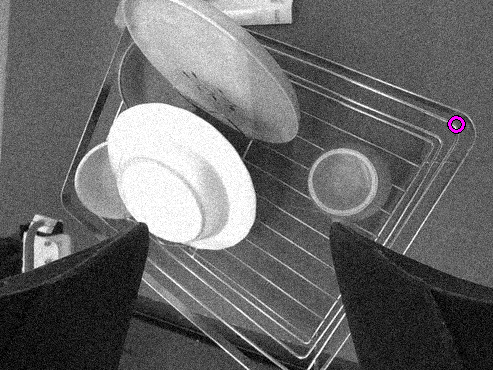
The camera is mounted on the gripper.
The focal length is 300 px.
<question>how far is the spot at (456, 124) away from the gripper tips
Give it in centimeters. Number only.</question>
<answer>31.2</answer>
